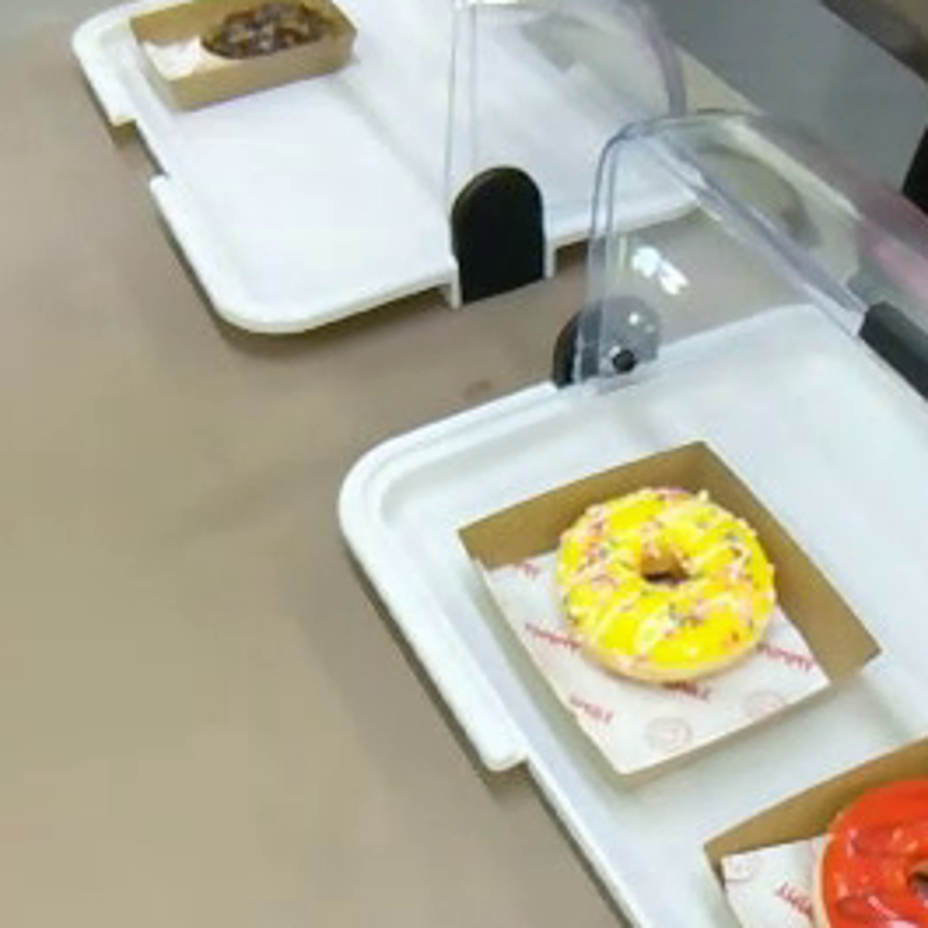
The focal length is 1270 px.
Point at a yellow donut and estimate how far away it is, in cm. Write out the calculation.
Position in the image: (660, 576)
Endpoints: (558, 586), (772, 586)
Span in pixels = 772 - 558 = 214 px
Physical span ≈ 9.1 cm
Distance = focal length * physical span / span in pixels = 1270 * 9.1 / 214 = 54.0 cm
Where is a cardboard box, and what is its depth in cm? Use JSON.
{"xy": [169, 26], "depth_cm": 84.3}
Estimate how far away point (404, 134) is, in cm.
77.9
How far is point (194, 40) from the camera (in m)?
0.856
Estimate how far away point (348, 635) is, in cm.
54.7
